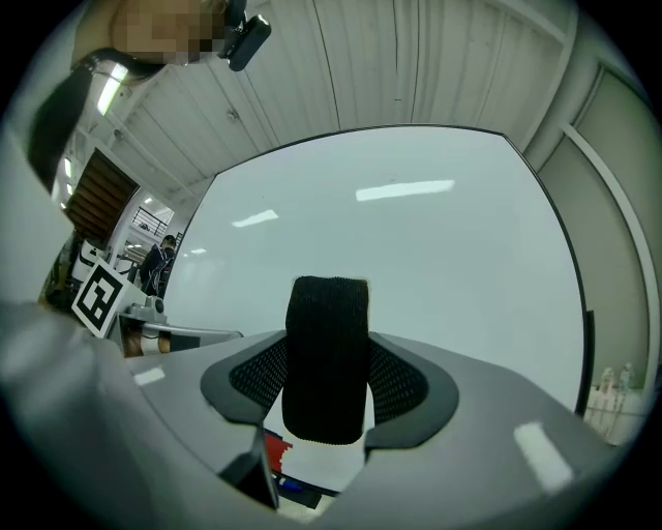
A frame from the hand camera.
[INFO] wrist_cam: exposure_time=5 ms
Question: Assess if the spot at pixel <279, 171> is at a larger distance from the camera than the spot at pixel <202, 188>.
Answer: No

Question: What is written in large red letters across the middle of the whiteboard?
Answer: Nothing is written there; the whiteboard looks blank apart from reflections of the lights.

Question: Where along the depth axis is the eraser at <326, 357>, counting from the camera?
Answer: Around 82 mm

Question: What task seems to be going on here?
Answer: The gripper seems to be holding a black felt-like block up to a whiteboard, perhaps to wipe it.

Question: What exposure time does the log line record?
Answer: The log line records an exposure time of 5 ms.

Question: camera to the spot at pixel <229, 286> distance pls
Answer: Around 310 mm

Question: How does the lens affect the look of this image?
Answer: Strong fisheye distortion with dark corners

